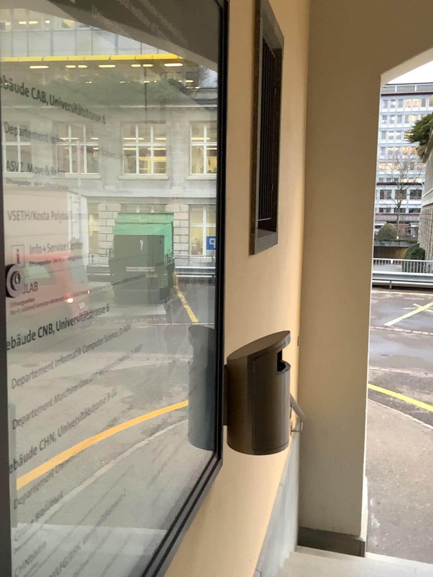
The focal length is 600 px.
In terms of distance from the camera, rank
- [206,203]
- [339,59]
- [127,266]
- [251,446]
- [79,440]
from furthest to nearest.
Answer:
[339,59] > [251,446] > [206,203] > [127,266] > [79,440]

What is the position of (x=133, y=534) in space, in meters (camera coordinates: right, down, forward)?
(-0.13, 0.39, 0.96)

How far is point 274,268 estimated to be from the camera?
2774mm

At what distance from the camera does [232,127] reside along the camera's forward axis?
5.83 feet

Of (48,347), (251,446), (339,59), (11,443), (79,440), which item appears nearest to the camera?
(11,443)

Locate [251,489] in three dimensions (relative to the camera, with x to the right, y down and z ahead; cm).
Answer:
(13, 75, 227)

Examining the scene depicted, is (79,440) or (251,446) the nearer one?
(79,440)

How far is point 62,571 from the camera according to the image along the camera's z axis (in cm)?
74

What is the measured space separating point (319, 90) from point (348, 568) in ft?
9.52

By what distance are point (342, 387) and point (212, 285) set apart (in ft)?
9.51

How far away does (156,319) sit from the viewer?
3.42 feet

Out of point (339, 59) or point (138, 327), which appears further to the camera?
point (339, 59)

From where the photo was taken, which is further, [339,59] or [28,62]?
[339,59]

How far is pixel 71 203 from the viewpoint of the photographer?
72 centimetres

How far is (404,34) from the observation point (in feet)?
12.1

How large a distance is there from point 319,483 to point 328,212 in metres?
1.88

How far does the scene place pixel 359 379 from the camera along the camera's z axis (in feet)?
13.4

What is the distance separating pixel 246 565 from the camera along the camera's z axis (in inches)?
84.6

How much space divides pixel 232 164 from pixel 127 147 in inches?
37.0

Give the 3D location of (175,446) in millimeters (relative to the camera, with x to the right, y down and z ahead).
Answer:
(-80, 314, 1202)

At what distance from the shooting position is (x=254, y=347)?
5.50 feet

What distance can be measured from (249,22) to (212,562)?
1601 mm

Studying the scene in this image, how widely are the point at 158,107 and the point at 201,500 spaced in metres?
0.97
